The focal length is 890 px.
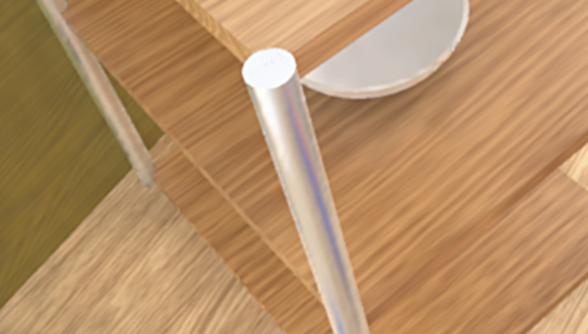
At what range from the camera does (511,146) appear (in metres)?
0.476

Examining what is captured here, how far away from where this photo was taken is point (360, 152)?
49.3cm

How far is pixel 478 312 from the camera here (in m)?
0.632

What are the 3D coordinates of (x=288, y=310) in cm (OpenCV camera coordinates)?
(-0.4, 10.6, 66.2)

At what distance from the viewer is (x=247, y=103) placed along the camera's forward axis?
52.8cm

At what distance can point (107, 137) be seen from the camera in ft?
2.430

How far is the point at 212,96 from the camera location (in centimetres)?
53.7

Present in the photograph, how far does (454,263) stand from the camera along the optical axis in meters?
0.657

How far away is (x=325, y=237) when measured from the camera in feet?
1.145

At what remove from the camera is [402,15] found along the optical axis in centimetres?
54.1
